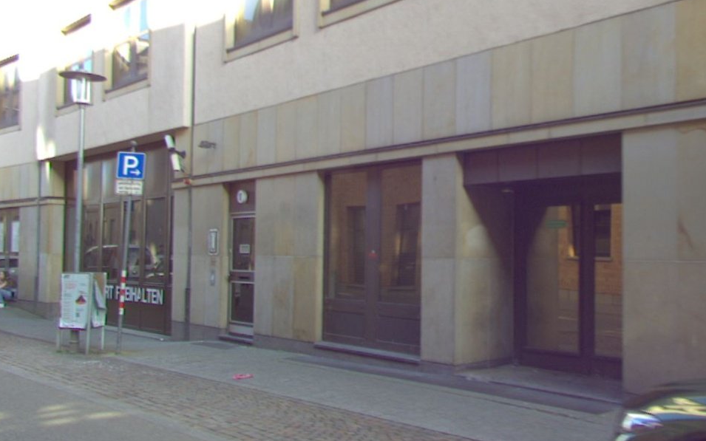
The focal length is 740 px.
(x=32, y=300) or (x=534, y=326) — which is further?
(x=32, y=300)

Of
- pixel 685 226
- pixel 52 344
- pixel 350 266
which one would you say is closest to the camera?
pixel 685 226

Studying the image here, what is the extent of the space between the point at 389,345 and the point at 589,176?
3.90 m

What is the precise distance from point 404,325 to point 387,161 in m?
2.14

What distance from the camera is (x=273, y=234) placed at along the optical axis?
40.2ft

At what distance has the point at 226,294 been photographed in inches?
543

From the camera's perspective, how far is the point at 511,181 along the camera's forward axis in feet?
27.4

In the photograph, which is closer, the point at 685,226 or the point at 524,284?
the point at 685,226

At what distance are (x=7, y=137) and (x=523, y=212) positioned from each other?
60.9ft

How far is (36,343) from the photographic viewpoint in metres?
15.1

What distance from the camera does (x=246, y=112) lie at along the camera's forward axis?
13.2 metres

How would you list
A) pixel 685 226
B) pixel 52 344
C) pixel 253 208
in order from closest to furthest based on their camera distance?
pixel 685 226 < pixel 253 208 < pixel 52 344

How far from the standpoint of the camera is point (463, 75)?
29.1 feet

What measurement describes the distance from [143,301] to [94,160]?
4.53 m

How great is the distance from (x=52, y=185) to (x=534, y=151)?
1639cm

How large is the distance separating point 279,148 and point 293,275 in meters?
2.04

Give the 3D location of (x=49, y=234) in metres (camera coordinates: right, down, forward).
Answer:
(-7.88, 0.36, 21.13)

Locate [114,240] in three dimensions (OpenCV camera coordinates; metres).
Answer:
(-5.50, 0.46, 18.54)

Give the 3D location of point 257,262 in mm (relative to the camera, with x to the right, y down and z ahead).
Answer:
(-1525, 678, 12655)

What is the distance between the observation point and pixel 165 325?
53.7 ft

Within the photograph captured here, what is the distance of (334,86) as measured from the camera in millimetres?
11092

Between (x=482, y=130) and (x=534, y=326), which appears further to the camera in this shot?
(x=534, y=326)

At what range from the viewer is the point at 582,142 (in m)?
7.55
